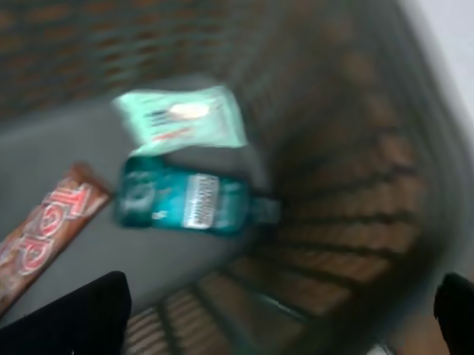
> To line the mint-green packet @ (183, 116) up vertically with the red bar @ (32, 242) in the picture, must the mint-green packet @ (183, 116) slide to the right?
No.
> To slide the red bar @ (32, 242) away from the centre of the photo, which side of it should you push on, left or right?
Right.
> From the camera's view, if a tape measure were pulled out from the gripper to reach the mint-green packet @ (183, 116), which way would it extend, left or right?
Left.
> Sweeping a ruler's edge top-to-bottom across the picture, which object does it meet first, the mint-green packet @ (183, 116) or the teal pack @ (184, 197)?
The mint-green packet.
